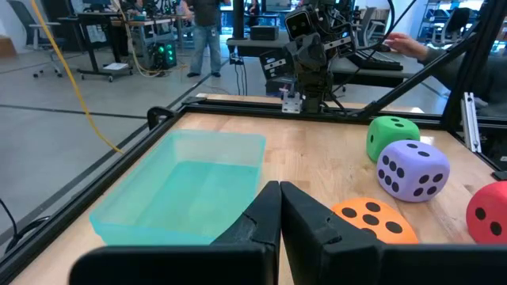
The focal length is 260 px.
On a centred gripper, which side is a bumper pad against the red die at pixel (486, 209) least needed, right or left? Left.
On a centred gripper, which side is a bumper pad against the green die at pixel (391, 129) least needed, left or right? Left.
If the orange die at pixel (370, 214) is the target, which direction of camera turn would worsen the aim, right or left? Left.
If the camera pans right, will the red die at pixel (486, 209) drift toward the middle of the frame? Yes.
Which would a lidar pulse from the camera bounce back from later: the orange die at pixel (370, 214) or the green die at pixel (391, 129)? The green die.
Suppose a radar at the camera lens pinged once. Would the echo off the green die at pixel (391, 129) arrive before the echo off the red die at pixel (486, 209)? No.
